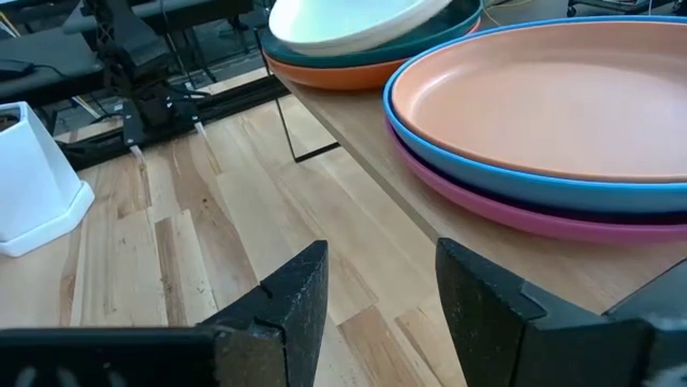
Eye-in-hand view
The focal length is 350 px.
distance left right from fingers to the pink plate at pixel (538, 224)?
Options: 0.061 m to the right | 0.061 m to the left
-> 0.061 m to the right
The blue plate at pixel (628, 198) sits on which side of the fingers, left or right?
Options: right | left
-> right
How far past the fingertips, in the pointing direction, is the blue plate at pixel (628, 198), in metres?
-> 0.007 m.
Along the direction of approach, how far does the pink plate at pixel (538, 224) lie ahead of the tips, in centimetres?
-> 2.3 cm.
